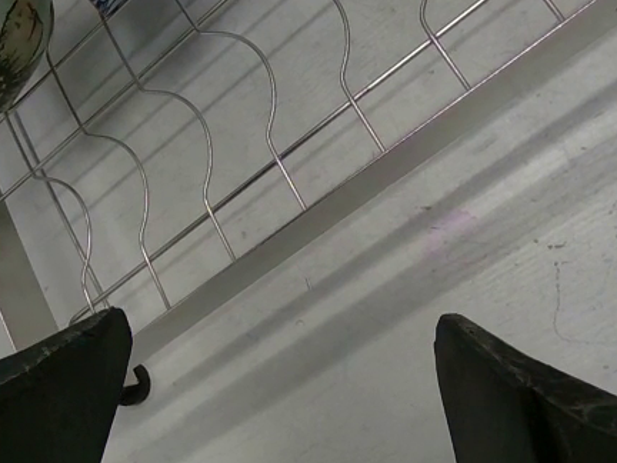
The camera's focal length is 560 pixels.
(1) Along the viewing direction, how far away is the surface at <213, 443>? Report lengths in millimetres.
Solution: Approximately 280 millimetres
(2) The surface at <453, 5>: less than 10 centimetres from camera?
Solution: Nope
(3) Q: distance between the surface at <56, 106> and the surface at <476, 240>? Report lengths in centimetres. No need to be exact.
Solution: Approximately 27 centimetres
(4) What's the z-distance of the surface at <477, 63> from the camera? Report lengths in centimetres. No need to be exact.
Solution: Approximately 26 centimetres
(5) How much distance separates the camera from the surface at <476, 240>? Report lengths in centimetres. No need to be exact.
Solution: Approximately 25 centimetres
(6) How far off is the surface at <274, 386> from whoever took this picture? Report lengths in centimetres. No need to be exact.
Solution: Approximately 27 centimetres
